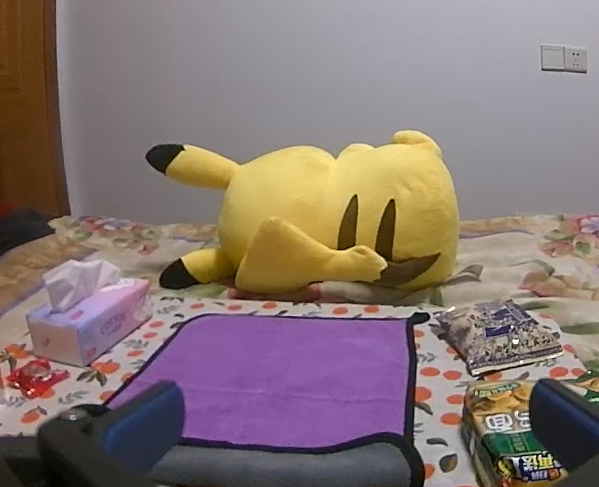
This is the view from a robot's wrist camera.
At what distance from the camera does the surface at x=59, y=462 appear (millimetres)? around 75 millimetres
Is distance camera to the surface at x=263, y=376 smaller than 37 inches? yes
